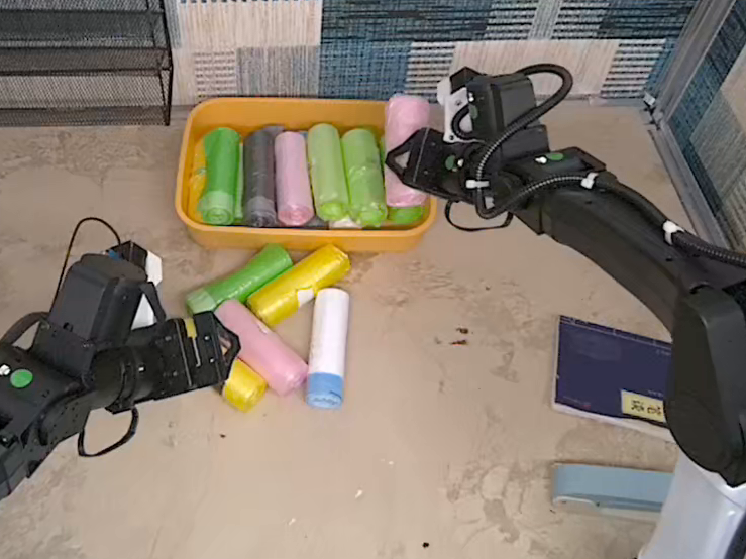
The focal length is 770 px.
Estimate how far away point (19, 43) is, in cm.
117.3
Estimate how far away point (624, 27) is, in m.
1.160
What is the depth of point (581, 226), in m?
0.644
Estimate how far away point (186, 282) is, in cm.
104.0
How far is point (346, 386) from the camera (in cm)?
92.8
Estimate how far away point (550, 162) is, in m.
0.700
